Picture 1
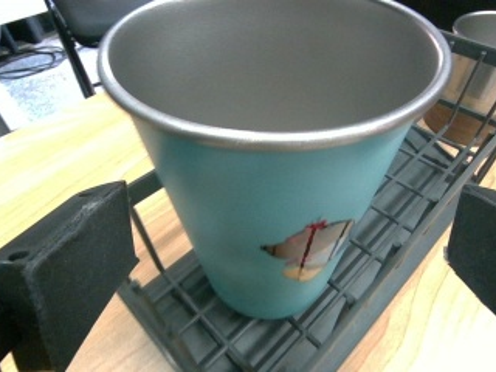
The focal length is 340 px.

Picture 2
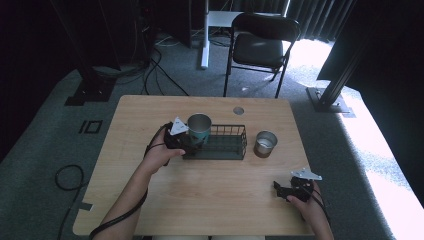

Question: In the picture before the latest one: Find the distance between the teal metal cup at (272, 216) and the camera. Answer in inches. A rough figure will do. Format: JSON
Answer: {"result_in": 3}

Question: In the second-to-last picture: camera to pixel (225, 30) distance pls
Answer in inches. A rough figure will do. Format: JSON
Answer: {"result_in": 5}

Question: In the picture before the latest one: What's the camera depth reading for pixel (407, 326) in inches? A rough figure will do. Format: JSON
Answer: {"result_in": 7}

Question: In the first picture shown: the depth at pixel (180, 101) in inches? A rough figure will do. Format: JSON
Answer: {"result_in": 5}

